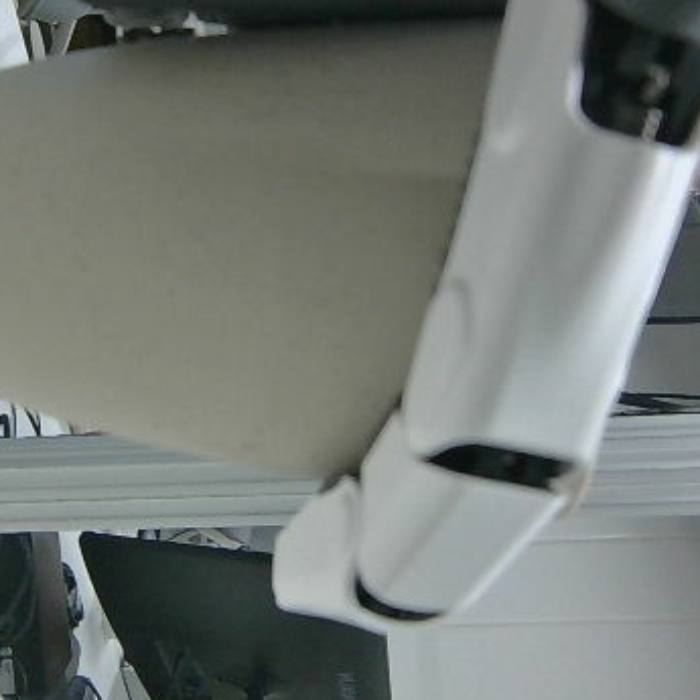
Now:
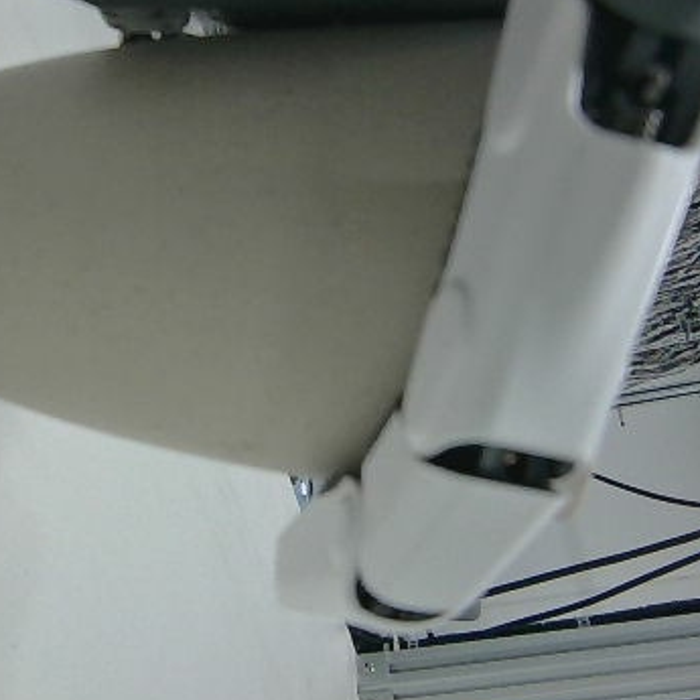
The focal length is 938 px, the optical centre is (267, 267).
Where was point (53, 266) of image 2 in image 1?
moved
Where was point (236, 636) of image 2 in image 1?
out of view
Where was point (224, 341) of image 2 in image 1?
moved
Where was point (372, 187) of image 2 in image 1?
moved
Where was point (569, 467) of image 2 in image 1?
on the gripper
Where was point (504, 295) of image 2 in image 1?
moved
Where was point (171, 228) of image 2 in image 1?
moved
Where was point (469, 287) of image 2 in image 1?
moved
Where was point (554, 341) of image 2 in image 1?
moved
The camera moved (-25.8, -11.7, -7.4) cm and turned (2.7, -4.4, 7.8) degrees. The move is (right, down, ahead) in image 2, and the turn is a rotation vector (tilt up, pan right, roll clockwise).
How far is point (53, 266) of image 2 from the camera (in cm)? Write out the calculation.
Match in image 1: it moved, so can't triangulate
Depth by eye: about 11.9 cm
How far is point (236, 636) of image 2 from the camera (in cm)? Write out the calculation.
Match in image 1: out of view, so can't triangulate
Depth by eye: about 42.5 cm
